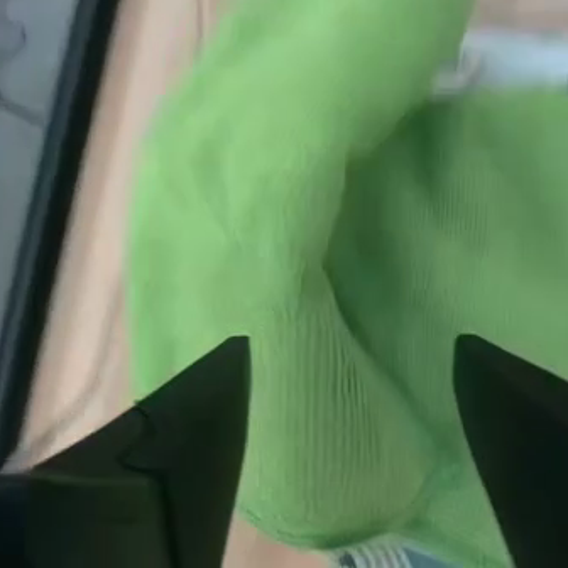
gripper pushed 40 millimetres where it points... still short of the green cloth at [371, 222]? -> yes
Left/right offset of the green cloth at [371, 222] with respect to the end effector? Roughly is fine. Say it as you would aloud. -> ten millimetres right
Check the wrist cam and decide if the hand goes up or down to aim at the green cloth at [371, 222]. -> up
